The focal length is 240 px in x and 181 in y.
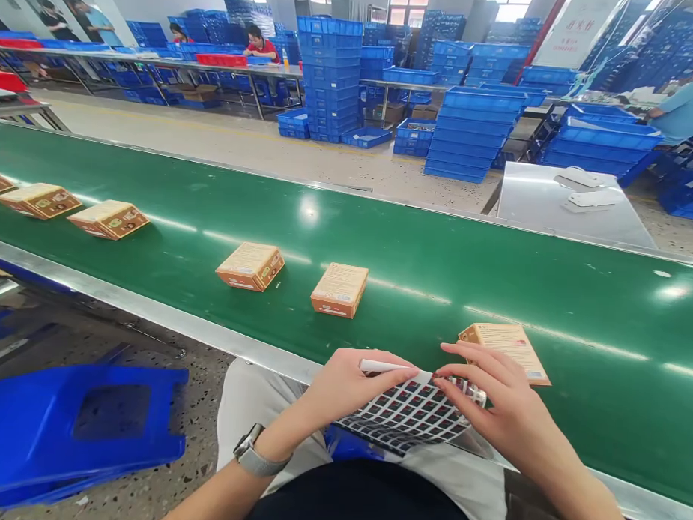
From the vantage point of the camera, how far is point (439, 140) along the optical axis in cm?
200.9

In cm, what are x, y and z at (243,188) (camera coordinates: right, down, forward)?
(-32.7, -30.3, 79.2)

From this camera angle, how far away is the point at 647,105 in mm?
2062

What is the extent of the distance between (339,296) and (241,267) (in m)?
0.195

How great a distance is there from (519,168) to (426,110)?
2768 mm

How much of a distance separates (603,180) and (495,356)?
1.161 m

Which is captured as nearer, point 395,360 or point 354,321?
point 395,360

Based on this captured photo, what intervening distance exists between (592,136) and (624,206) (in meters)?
1.639

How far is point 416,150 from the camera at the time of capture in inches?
108.23

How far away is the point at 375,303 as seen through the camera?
0.464 m

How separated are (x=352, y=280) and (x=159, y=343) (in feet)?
4.230

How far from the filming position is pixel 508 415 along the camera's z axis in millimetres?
195

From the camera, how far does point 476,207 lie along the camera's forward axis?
1874 millimetres

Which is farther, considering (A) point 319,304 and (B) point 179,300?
(B) point 179,300

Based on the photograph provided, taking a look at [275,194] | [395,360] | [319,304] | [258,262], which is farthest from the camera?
[275,194]

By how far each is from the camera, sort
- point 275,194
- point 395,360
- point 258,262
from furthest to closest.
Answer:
1. point 275,194
2. point 258,262
3. point 395,360

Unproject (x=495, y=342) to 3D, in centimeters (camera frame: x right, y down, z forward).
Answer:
(21.5, 15.7, 33.0)

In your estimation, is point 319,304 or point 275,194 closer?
point 319,304

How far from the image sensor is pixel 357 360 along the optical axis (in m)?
0.253

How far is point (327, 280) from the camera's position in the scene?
0.413m

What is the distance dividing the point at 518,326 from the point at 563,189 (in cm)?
91.8

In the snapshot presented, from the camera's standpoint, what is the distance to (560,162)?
1.973 metres

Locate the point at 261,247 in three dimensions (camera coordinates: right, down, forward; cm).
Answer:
(-16.8, -3.4, 48.9)
